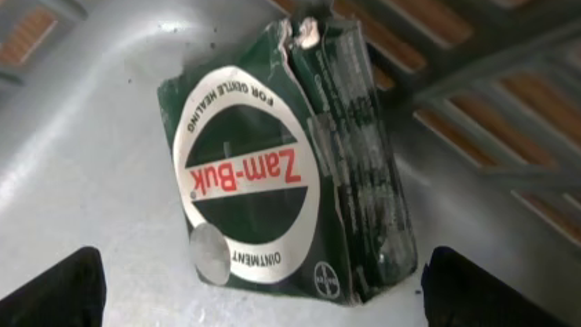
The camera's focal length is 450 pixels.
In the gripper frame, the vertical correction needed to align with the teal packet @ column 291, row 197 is 1 cm up.
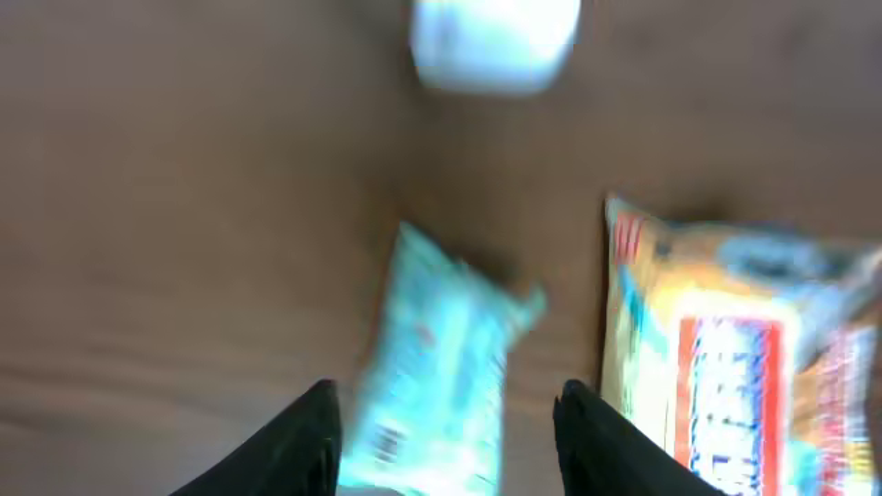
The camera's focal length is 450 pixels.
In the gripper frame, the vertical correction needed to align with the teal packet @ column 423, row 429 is 8 cm down.
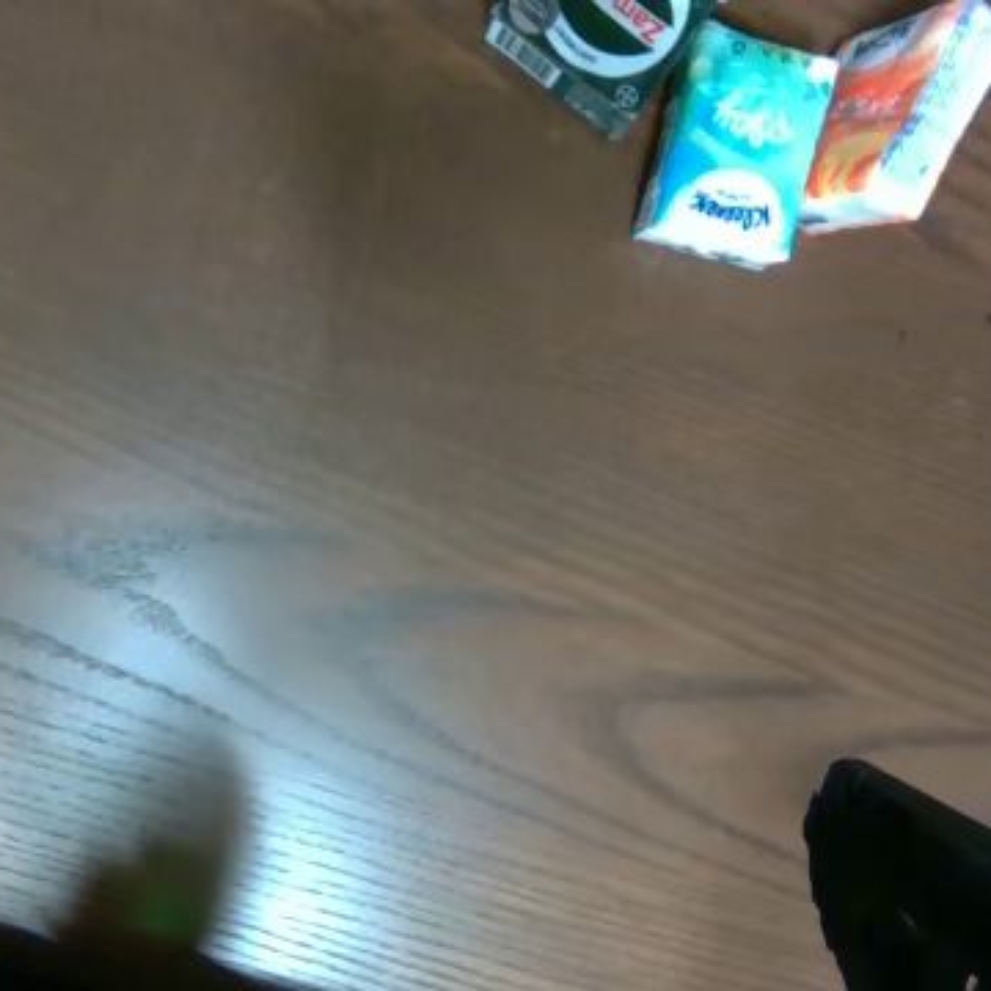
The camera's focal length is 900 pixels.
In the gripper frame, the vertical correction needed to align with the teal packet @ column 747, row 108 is 6 cm up.
